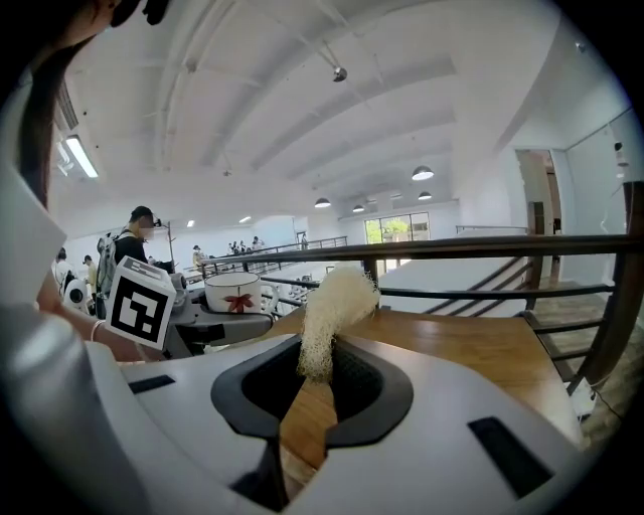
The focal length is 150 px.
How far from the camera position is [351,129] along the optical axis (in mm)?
2673

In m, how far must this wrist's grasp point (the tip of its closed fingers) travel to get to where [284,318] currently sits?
0.641

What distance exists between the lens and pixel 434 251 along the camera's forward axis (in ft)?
1.687

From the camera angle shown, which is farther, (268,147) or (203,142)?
(268,147)

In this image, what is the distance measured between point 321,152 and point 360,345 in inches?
169.22

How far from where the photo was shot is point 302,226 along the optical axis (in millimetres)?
5397

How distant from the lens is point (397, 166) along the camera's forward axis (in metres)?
3.851

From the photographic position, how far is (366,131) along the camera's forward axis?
2.724 m

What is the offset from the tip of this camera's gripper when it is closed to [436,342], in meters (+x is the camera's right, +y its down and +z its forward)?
(0.362, 0.199, 0.254)

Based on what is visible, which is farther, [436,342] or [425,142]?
[425,142]

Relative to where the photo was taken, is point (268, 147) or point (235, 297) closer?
point (235, 297)

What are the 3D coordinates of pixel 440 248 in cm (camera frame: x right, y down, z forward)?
(46.7, -4.0, 49.7)

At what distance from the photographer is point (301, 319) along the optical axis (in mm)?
661

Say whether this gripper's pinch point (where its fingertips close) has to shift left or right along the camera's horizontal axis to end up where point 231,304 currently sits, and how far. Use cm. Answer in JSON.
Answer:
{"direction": "left", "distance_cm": 10.2}

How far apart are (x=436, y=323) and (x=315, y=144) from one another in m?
3.973

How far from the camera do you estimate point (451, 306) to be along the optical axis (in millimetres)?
1431

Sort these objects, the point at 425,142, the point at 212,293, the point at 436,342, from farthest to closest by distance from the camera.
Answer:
the point at 425,142 > the point at 436,342 > the point at 212,293

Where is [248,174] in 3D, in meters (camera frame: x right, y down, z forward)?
(-1.957, -2.339, 3.652)

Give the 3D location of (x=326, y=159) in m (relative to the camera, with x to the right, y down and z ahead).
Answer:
(0.196, -2.695, 3.667)

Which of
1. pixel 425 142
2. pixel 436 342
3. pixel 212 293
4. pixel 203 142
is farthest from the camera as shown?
pixel 425 142

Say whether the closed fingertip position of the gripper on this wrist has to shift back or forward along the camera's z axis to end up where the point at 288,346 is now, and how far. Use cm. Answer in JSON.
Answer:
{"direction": "back", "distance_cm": 2.4}

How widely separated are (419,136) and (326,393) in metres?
4.634

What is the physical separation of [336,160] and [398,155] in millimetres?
1734

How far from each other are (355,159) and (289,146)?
1.838m

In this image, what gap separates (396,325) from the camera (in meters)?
0.497

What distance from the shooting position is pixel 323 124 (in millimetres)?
2498

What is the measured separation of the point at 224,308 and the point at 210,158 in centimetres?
403.5
